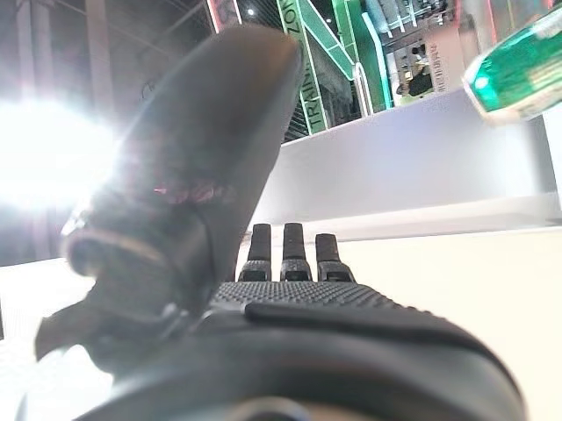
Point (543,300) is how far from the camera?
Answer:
17.0 cm.
